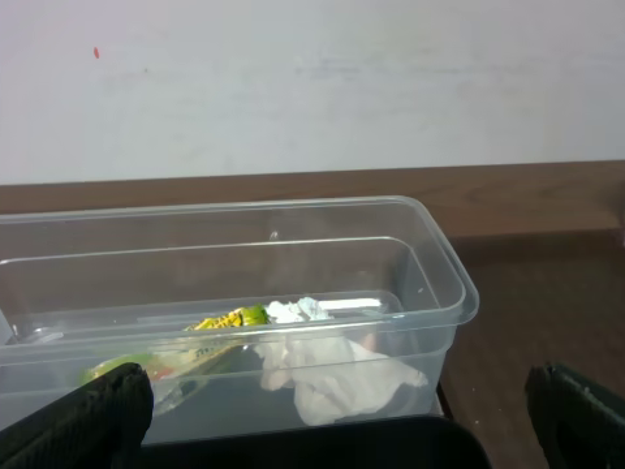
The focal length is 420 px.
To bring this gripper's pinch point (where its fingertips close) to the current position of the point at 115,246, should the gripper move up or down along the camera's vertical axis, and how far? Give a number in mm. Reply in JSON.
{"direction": "up", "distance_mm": 25}

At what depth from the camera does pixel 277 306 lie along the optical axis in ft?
1.130

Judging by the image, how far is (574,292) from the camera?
14.67 inches

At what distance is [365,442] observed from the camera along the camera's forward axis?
243mm

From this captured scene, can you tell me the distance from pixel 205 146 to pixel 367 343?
1.490 feet

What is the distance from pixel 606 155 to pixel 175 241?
675mm

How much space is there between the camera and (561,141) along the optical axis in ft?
2.080

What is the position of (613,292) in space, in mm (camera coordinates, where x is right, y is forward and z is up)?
(277, 369, -53)

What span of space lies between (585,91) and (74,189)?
741 mm

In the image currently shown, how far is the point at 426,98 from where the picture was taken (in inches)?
23.11

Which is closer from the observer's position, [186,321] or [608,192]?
[186,321]

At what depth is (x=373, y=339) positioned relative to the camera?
226 millimetres

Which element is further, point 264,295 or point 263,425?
point 264,295

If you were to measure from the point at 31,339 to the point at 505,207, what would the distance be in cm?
50.9

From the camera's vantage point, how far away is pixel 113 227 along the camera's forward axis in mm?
318

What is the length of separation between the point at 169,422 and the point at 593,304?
352 mm

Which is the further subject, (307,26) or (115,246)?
(307,26)

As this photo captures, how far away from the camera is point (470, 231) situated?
470mm

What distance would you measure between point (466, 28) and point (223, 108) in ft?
1.119

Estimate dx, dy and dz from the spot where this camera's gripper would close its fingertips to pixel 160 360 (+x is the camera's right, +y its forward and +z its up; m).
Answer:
(-0.084, 0.130, -0.032)

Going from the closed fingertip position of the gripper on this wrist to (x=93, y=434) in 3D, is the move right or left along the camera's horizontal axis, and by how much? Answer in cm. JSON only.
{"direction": "left", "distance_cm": 4.5}

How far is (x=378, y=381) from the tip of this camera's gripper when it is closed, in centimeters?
17.2

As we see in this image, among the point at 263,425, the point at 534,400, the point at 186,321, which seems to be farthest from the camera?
the point at 186,321

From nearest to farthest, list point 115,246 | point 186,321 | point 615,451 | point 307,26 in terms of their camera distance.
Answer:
point 615,451
point 115,246
point 186,321
point 307,26

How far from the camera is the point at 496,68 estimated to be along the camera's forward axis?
0.572m

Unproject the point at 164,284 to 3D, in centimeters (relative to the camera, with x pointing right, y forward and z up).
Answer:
(-11.9, 34.9, -4.1)

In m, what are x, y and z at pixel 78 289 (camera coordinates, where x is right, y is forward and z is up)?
(-0.184, 0.343, -0.044)
